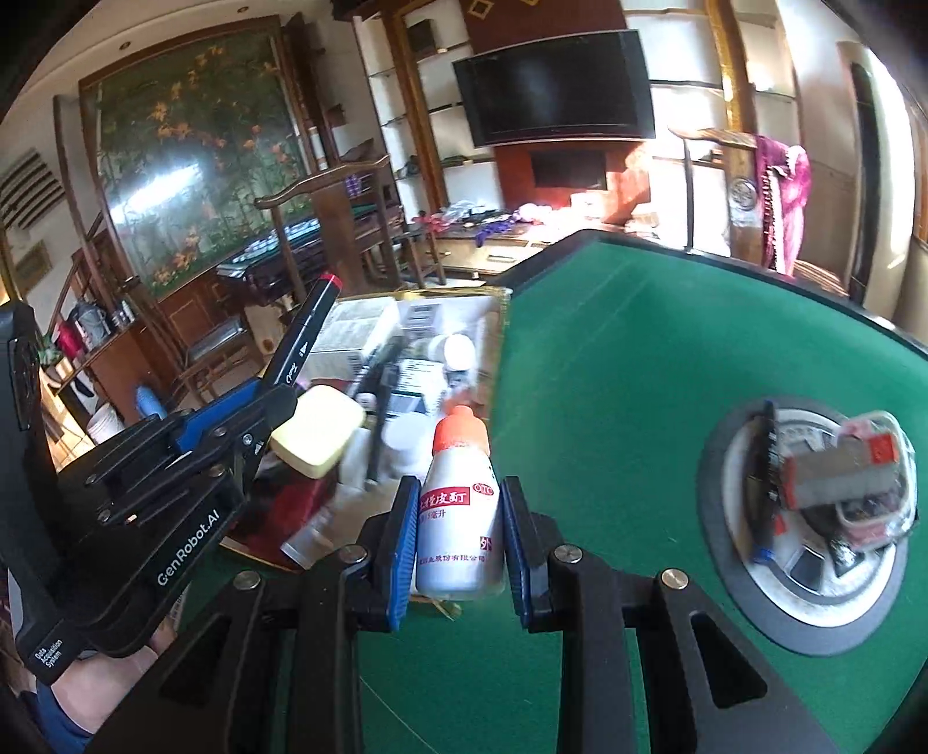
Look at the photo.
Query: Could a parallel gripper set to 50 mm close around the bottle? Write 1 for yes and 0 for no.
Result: 1
